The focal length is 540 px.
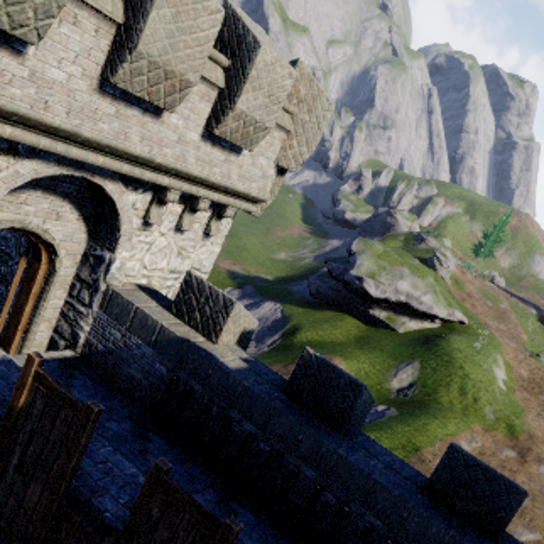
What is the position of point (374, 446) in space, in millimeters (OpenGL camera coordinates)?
(1838, -3133, -9271)

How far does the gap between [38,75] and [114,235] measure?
3752mm

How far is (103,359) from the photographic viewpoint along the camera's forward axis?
11.2m

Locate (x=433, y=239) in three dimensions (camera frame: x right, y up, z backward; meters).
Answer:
(21.14, 4.13, -69.22)

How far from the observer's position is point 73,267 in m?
11.5

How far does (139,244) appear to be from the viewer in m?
11.6

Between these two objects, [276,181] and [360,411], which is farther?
[276,181]

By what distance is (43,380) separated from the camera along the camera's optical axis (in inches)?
245

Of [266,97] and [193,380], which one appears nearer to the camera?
[193,380]

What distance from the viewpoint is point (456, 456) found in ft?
26.8

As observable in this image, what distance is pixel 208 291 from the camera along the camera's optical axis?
1074 cm

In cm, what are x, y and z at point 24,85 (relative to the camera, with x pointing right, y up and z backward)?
(-322, 242, -776)

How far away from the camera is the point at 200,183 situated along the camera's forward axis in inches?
452

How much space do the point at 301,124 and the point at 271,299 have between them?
144ft

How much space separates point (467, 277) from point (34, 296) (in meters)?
62.2

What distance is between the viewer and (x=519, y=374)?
157 ft

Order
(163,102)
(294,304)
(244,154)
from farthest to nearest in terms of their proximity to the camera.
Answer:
(294,304) → (244,154) → (163,102)

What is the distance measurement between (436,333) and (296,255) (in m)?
30.6

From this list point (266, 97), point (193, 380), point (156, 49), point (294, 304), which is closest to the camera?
point (156, 49)

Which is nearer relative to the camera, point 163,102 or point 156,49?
point 156,49

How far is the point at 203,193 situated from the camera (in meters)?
11.7

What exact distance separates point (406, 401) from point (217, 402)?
33246 mm

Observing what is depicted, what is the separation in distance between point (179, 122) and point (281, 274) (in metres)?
60.9
